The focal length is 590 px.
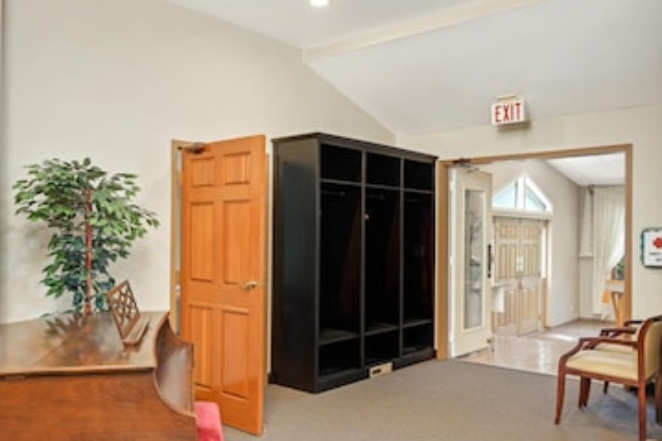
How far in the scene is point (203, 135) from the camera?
486 cm

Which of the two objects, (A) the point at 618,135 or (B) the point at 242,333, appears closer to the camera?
(B) the point at 242,333

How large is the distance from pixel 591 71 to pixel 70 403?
462 centimetres

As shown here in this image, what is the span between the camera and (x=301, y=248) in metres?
4.96

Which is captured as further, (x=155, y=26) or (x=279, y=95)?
(x=279, y=95)

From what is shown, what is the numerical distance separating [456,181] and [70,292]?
425cm

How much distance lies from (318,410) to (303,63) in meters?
3.25

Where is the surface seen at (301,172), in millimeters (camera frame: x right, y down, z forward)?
(-250, -404, 4997)

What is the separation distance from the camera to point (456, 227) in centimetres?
660

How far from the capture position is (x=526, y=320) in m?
8.99

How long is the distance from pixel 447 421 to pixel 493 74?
119 inches

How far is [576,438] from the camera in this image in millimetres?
3931

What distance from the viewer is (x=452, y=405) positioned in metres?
4.68

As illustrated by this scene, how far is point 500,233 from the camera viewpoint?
8.42 metres

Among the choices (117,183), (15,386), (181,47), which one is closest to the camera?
(15,386)

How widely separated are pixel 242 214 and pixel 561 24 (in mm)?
2775

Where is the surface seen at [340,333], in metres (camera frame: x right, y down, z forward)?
(0.09, 1.06, 5.53)

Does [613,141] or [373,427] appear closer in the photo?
[373,427]

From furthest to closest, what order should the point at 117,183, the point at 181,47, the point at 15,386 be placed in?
the point at 181,47 > the point at 117,183 > the point at 15,386

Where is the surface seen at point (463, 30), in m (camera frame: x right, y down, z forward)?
(1.08, -1.54, 4.79)

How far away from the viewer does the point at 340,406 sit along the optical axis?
4.58m

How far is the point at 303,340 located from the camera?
5003mm

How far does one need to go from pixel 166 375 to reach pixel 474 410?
112 inches
